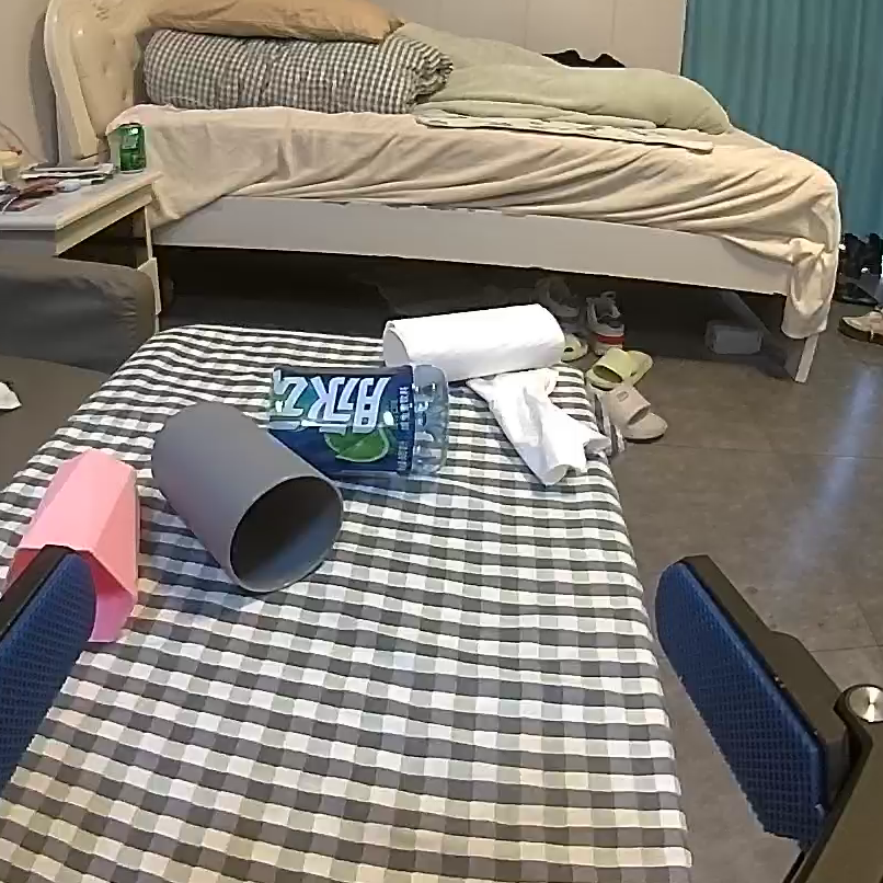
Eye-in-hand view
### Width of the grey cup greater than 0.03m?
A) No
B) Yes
B)

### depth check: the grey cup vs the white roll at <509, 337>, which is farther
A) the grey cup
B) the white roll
B)

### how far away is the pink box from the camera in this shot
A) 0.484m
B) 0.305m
B)

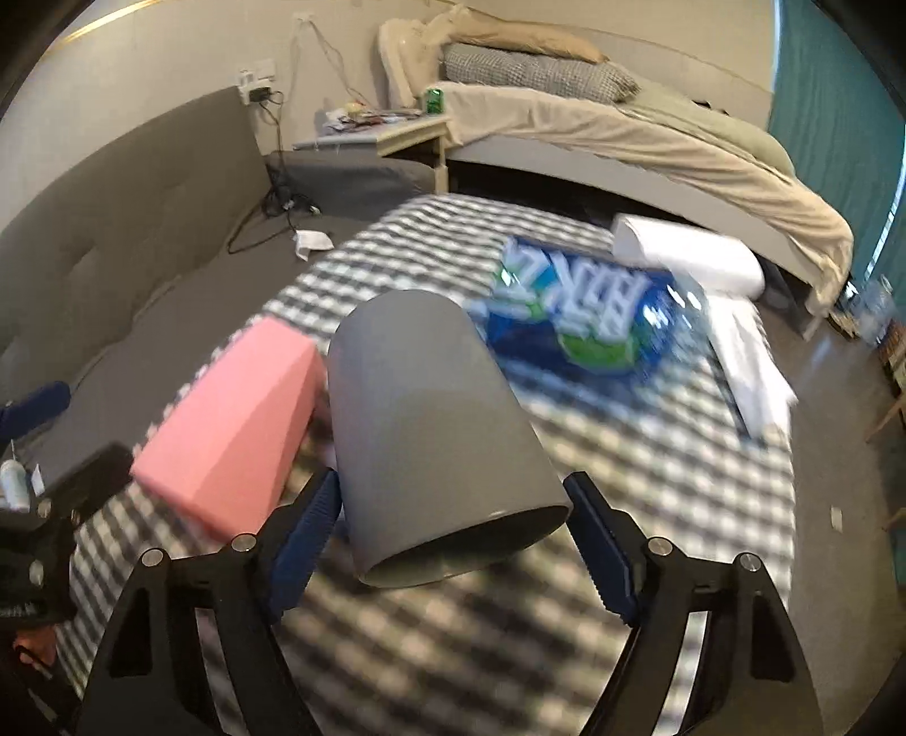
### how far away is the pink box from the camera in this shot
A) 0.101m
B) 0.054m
A)

